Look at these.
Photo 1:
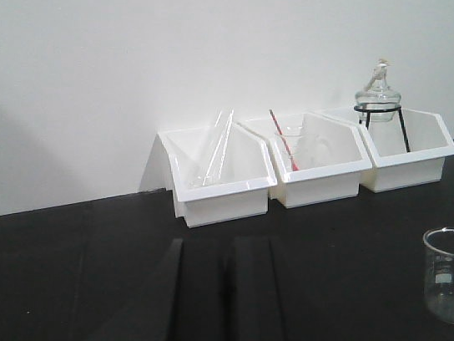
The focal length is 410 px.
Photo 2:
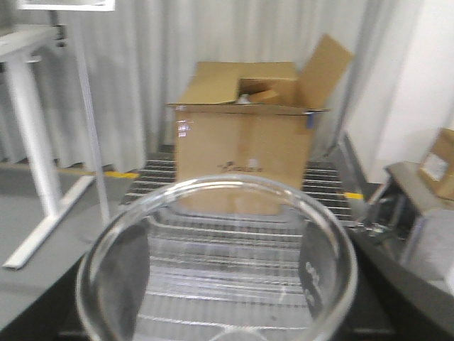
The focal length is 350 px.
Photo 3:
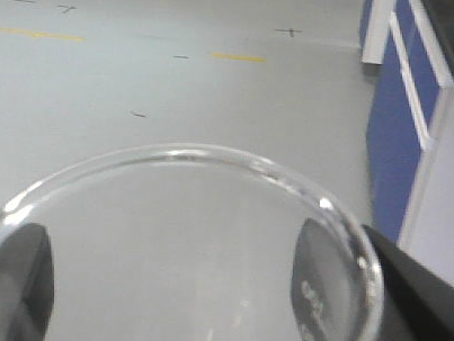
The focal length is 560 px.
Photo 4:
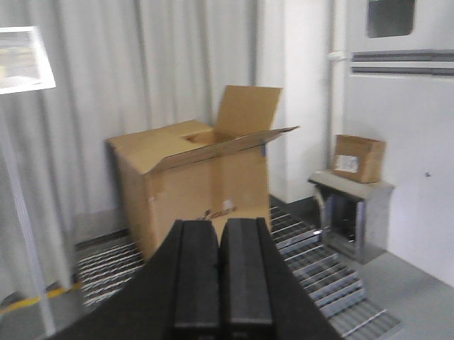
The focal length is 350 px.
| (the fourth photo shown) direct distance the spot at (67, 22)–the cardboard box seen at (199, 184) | 36.0in |
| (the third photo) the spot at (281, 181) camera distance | 4.4in |
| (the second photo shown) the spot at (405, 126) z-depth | 66.7in |
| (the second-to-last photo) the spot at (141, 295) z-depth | 5.1in |
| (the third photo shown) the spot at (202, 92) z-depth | 95.2in |
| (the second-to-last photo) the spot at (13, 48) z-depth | 105.4in |
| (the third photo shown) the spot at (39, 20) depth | 118.5in |
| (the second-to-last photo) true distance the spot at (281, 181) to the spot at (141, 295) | 1.7in |
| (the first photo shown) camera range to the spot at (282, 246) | 21.8in |
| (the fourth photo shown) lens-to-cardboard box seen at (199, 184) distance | 48.3in |
